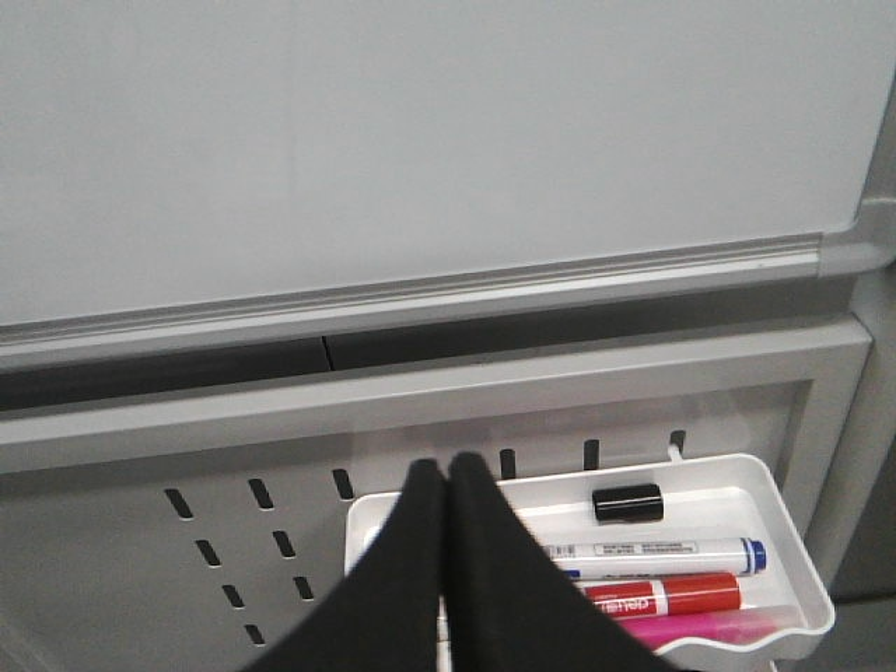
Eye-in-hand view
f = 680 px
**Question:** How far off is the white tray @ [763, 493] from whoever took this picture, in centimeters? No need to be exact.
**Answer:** 37 cm

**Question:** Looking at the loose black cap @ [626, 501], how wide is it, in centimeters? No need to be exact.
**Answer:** 2 cm

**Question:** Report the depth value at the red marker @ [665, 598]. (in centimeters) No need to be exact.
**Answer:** 33 cm

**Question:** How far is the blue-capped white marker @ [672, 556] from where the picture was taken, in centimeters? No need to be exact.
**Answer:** 35 cm

